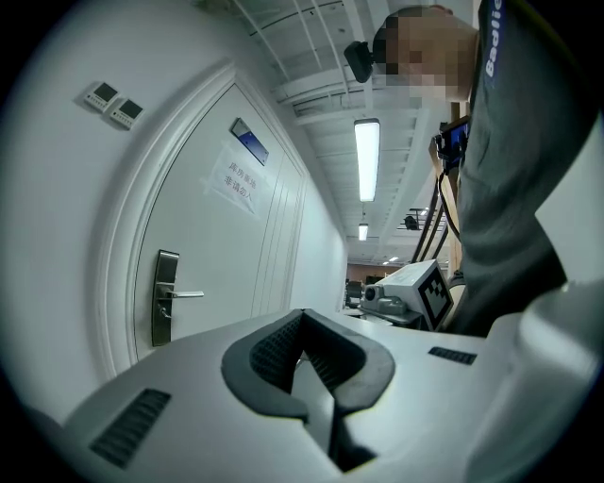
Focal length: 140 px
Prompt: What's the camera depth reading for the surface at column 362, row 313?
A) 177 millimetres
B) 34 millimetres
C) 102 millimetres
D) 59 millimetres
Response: A

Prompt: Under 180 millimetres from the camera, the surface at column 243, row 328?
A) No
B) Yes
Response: B

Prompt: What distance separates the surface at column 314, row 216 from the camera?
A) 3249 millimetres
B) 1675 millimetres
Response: B

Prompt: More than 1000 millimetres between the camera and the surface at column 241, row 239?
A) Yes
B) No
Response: B

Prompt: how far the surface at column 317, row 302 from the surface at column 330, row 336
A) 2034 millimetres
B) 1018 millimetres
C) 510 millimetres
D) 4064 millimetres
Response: A

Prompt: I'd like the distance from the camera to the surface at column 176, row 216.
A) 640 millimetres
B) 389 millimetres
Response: B

